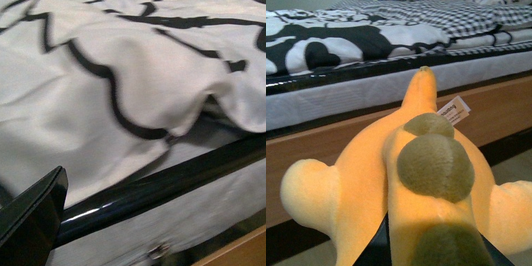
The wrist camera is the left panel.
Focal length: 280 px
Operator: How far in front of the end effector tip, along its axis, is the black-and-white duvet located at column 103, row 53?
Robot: I'd say 6.9 centimeters.
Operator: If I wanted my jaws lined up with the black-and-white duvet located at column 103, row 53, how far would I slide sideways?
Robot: 3.4 centimeters to the left, roughly.
